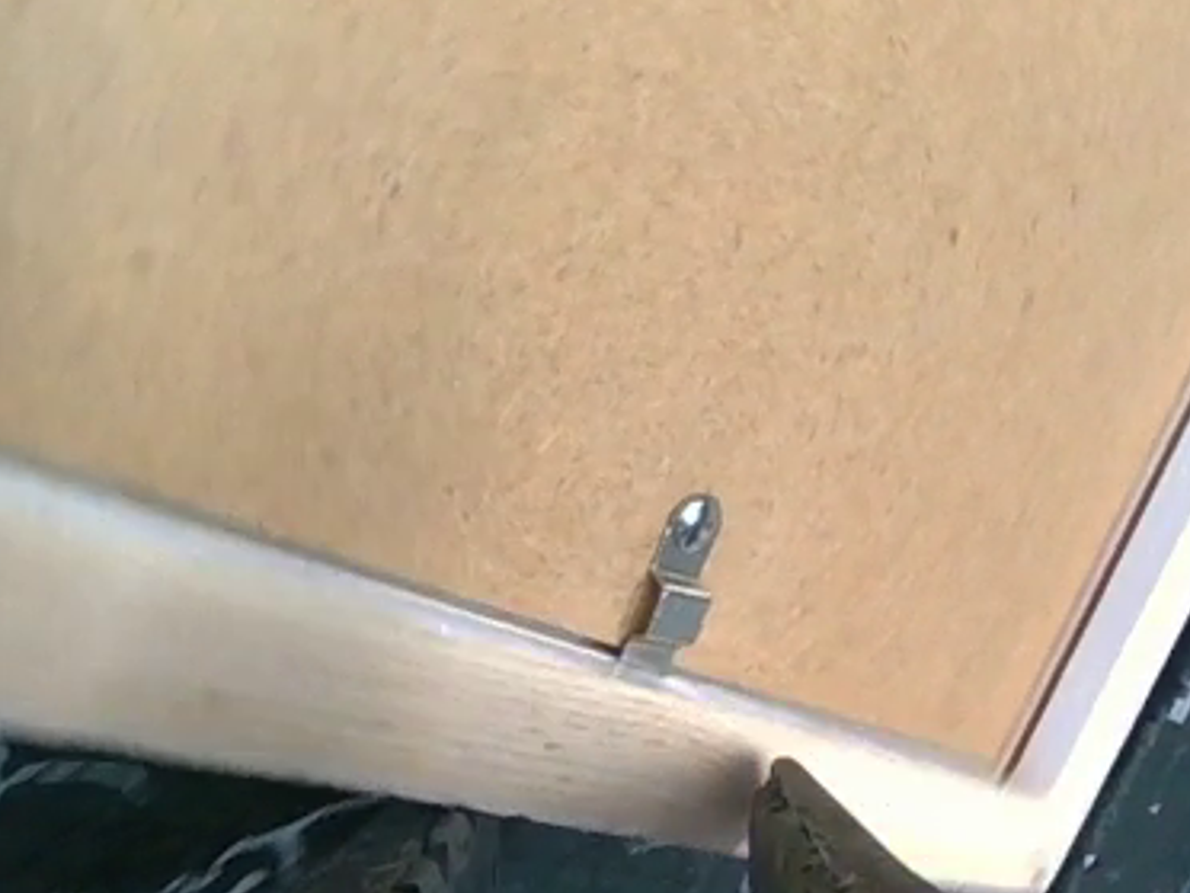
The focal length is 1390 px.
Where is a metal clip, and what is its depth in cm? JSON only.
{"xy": [673, 584], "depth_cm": 15.4}
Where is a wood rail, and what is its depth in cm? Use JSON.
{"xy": [103, 664], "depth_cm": 11.1}
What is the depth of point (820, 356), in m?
0.156
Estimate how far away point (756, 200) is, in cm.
14.0
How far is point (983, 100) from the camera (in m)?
0.158
